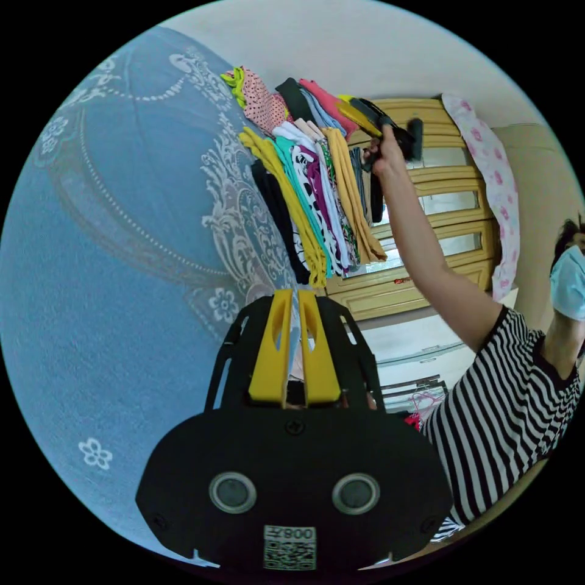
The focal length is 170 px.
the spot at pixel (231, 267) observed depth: 209 millimetres
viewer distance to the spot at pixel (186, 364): 127 millimetres
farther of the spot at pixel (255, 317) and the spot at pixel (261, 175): the spot at pixel (261, 175)
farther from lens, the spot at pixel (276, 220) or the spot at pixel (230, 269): the spot at pixel (276, 220)
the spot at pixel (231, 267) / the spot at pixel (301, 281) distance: 234 millimetres
